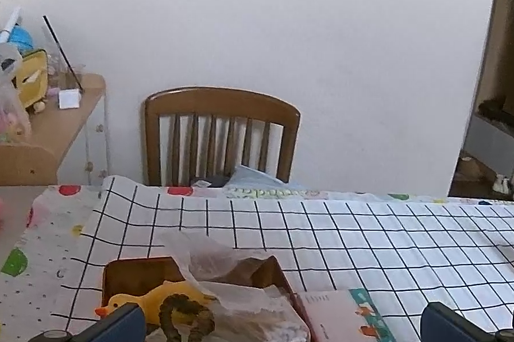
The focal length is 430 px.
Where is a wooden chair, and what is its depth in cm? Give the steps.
Position in the image: (220, 134)
Edge pixels: (142, 136), (297, 136)
Span in pixels = 297 - 142 = 155 px
Real span ≈ 45.7 cm
Distance = focal length * real span / span in pixels = 430 * 45.7 / 155 = 126.8 cm
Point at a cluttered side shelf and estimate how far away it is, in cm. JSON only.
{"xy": [0, 150], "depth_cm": 61.1}
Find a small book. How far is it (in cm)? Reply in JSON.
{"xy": [358, 333], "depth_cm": 42.1}
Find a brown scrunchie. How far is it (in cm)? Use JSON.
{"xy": [185, 330], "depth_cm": 35.1}
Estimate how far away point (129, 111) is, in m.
1.238
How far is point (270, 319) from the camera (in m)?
0.363
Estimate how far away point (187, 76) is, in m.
1.230
